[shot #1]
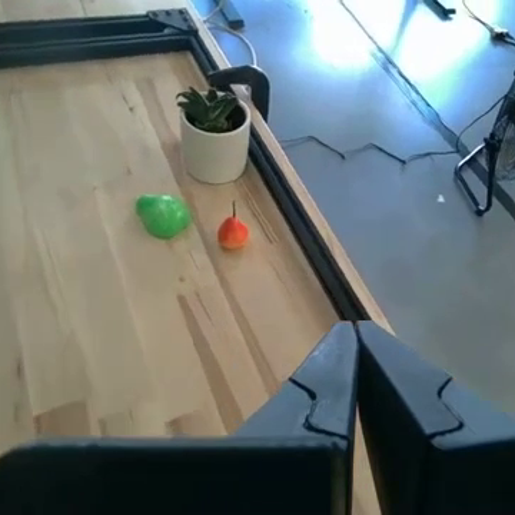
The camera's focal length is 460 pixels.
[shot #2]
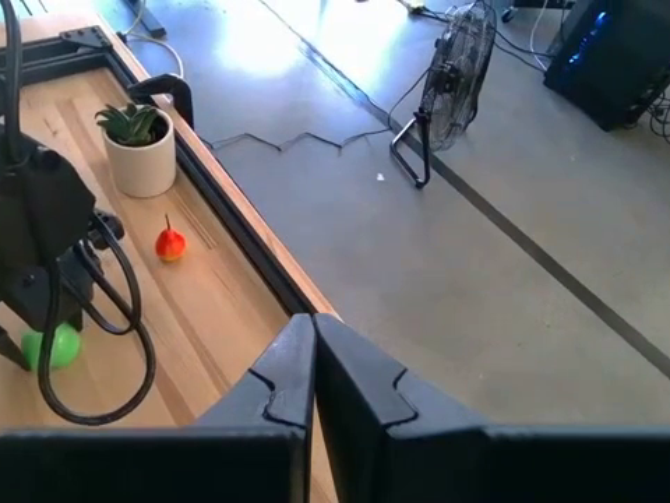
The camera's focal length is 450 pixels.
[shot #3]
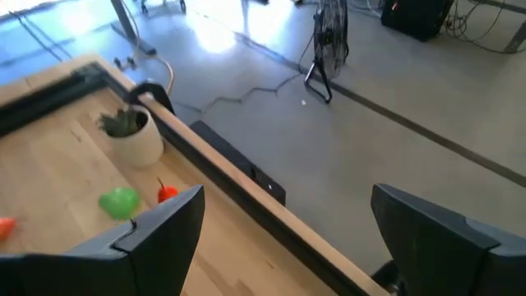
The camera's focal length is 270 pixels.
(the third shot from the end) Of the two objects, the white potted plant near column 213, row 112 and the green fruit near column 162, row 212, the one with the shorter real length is the green fruit.
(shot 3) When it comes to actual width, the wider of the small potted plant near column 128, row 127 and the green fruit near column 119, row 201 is the small potted plant.
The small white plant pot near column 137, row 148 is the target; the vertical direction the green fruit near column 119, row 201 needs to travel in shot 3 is up.
